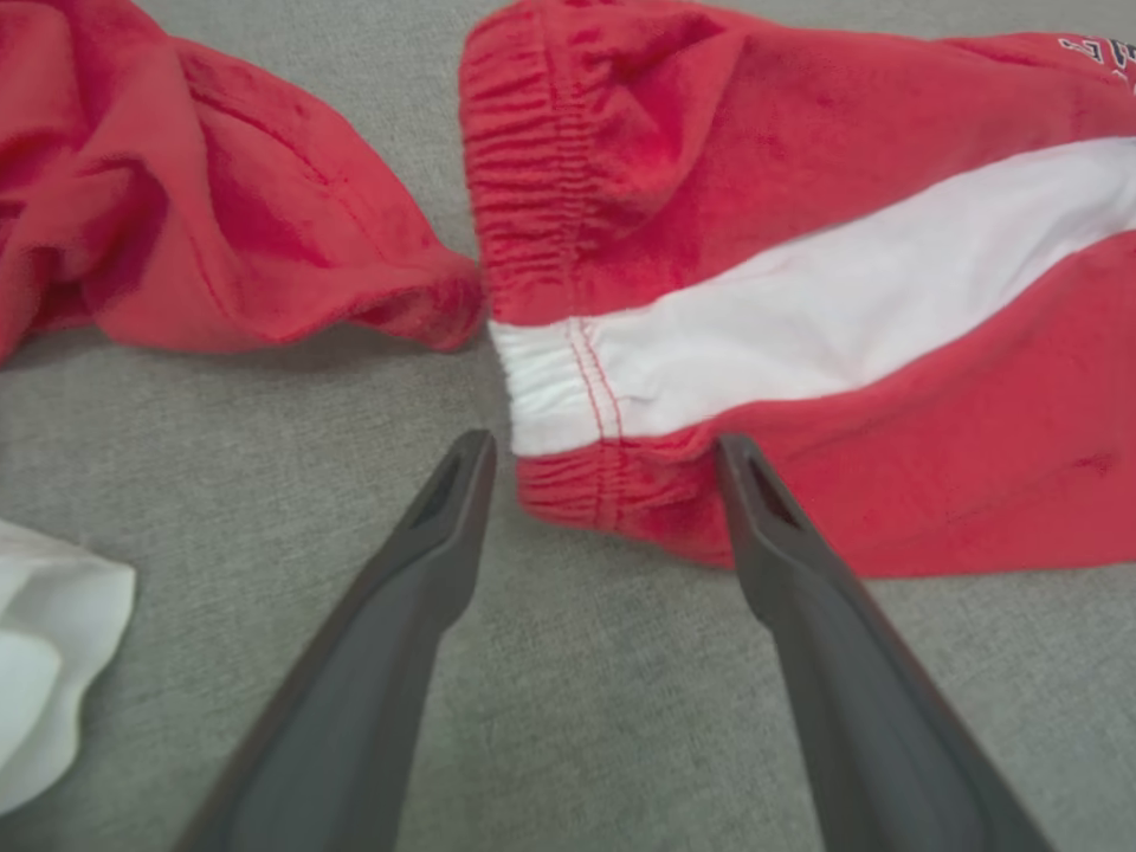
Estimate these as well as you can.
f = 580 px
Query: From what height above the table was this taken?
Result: 135 millimeters
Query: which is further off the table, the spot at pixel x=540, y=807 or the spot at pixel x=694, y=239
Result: the spot at pixel x=694, y=239
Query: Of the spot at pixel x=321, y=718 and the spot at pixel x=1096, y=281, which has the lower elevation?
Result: the spot at pixel x=1096, y=281
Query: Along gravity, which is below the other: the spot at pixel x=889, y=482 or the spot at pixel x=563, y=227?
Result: the spot at pixel x=889, y=482
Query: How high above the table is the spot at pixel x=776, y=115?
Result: 60 millimeters
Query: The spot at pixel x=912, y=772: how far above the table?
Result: 78 millimeters
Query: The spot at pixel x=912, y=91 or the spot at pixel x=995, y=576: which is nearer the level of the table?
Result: the spot at pixel x=995, y=576
